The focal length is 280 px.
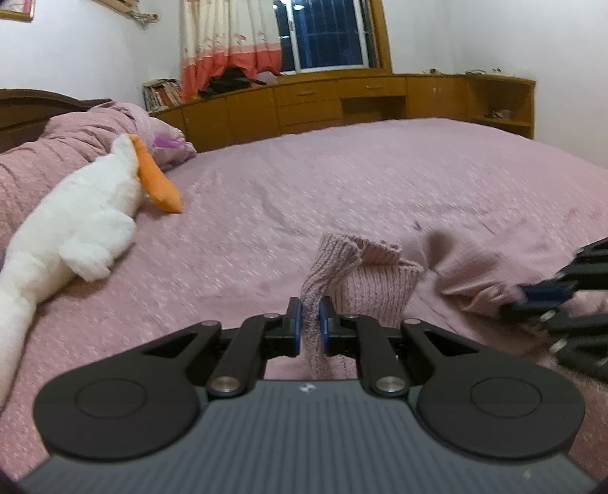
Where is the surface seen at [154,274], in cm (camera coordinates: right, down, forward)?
(-24.8, 6.4, 40.5)

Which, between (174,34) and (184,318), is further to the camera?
(174,34)

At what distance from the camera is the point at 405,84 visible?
2163 mm

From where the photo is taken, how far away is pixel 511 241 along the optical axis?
1.025ft

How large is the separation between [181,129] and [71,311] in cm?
213.0

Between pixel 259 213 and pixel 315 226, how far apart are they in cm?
14.0

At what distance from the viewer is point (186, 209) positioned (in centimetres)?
64.9

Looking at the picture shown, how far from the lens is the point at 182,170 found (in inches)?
44.19

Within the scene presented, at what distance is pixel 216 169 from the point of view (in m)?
0.941

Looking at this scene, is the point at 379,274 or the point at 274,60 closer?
the point at 379,274

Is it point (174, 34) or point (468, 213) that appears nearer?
point (468, 213)

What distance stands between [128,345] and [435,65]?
11.143 ft

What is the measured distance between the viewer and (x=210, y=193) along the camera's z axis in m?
0.722

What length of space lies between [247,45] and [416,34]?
70.95 inches

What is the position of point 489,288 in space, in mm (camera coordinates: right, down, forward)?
(163, 48, 213)

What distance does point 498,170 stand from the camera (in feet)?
1.931

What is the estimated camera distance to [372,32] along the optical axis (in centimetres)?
236.6

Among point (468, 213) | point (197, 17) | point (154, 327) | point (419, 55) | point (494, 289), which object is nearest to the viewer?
point (494, 289)

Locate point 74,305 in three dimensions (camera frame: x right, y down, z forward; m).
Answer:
(-0.398, 0.121, 0.345)

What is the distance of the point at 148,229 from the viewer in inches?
22.59

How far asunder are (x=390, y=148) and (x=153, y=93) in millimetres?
2335

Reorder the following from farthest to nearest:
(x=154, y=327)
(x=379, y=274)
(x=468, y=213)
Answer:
1. (x=468, y=213)
2. (x=154, y=327)
3. (x=379, y=274)

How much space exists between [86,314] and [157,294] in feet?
0.447
